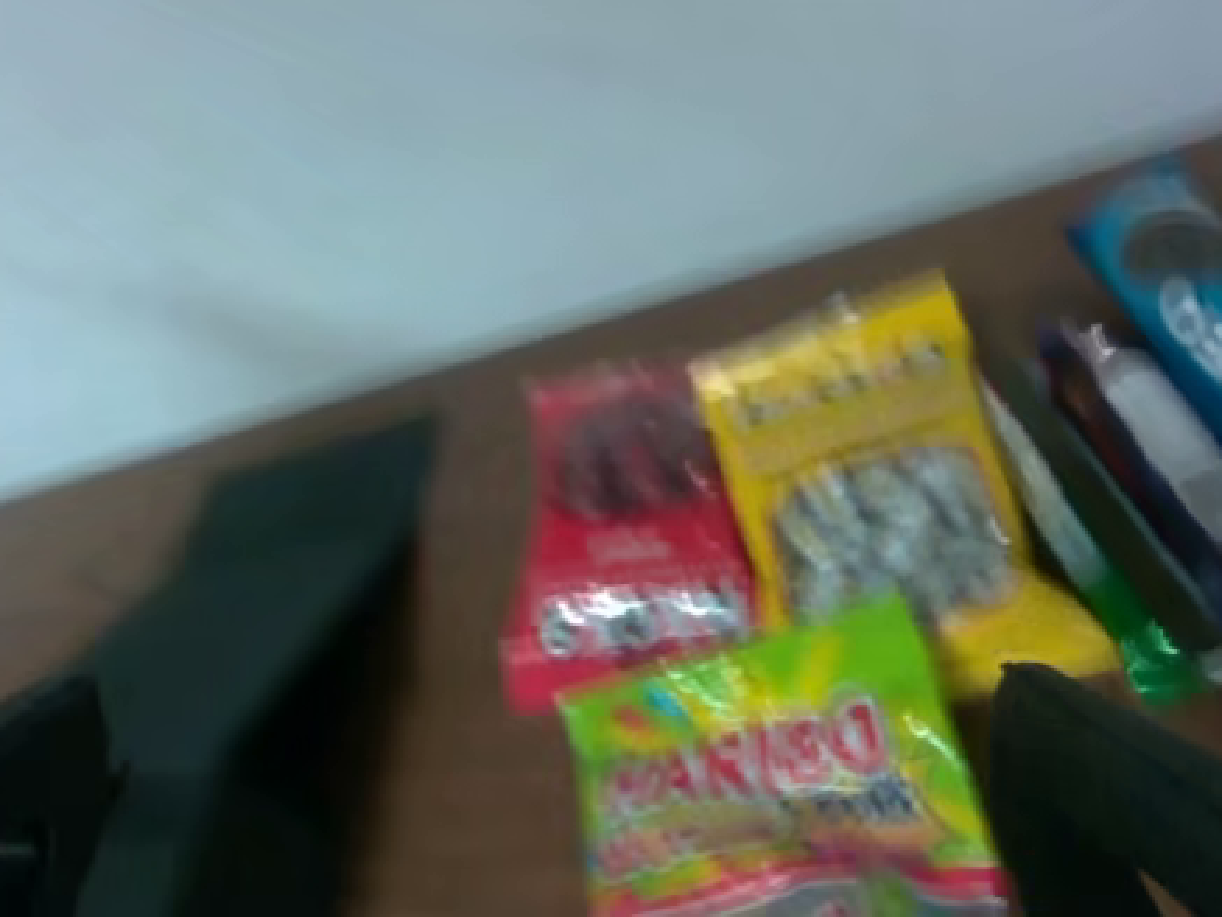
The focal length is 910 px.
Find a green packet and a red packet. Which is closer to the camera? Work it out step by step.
Green packet: pixel (775, 775), depth ≈ 30.1 cm
Red packet: pixel (638, 580), depth ≈ 36.7 cm
Comparison: 30.1 < 36.7
Answer: green packet
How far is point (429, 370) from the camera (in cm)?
57.3
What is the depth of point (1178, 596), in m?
0.27
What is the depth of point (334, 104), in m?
0.47
